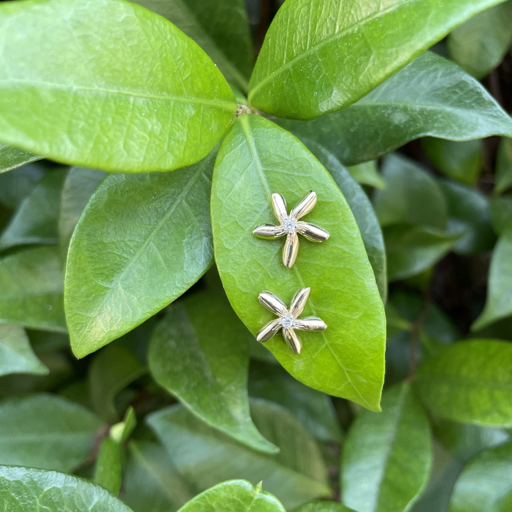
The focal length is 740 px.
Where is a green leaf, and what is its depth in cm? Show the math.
Pixel: (312, 269)
Endpoints: (234, 125), (369, 408)
Size in pixels = sqrt((369 - 234)^2 + (408 - 125)^2) = 314 px
Real size ≈ 4.4 cm
Depth = focal length * real size / size in pixels = 740 * 4.4 / 314 = 10.4 cm
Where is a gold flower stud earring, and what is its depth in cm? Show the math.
Pixel: (292, 226)
Endpoints: (284, 265), (311, 190)
Size in pixels = sqrt((311 - 284)^2 + (265 - 190)^2) = 80 px
Real size ≈ 1.1 cm
Depth = focal length * real size / size in pixels = 740 * 1.1 / 80 = 10.2 cm
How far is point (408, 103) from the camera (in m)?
0.12
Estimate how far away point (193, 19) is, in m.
0.13
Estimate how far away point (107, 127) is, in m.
0.09
